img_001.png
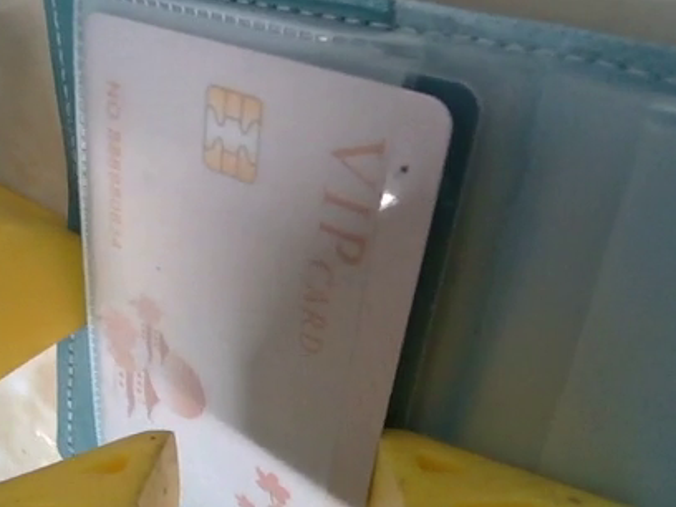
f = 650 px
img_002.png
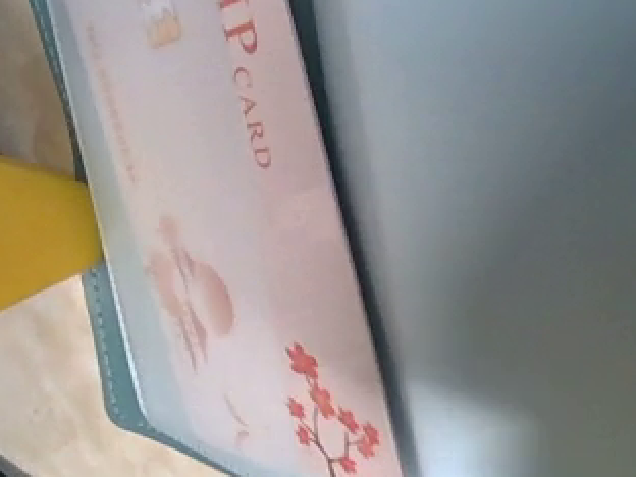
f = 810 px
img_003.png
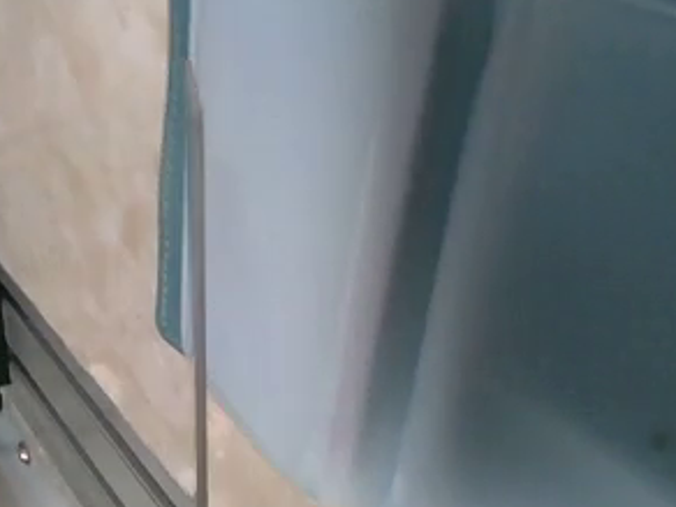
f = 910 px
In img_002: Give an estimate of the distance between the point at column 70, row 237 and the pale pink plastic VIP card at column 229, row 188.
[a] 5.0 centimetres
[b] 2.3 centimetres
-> a
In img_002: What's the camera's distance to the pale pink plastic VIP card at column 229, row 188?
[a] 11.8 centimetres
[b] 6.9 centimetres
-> a
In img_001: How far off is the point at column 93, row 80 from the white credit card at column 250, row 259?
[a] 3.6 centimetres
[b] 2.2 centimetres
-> a
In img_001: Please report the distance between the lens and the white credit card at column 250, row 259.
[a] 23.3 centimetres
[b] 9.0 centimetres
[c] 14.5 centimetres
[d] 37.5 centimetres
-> b
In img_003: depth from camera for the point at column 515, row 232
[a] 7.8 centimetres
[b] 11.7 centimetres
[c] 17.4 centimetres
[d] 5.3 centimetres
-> b
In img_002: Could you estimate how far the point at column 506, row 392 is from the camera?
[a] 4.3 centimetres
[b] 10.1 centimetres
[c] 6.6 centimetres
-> b
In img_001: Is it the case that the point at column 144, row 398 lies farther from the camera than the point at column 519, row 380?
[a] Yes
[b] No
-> a
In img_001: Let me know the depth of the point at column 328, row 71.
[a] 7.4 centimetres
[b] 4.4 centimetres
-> a
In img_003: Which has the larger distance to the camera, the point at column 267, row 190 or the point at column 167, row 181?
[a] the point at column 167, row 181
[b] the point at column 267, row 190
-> a
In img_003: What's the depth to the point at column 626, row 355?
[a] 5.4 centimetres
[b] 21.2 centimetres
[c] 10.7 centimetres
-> c
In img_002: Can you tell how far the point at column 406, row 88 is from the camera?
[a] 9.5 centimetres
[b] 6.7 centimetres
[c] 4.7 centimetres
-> a
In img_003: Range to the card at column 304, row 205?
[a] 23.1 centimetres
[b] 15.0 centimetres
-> b
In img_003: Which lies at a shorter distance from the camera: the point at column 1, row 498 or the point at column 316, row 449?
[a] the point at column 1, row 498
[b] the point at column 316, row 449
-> b
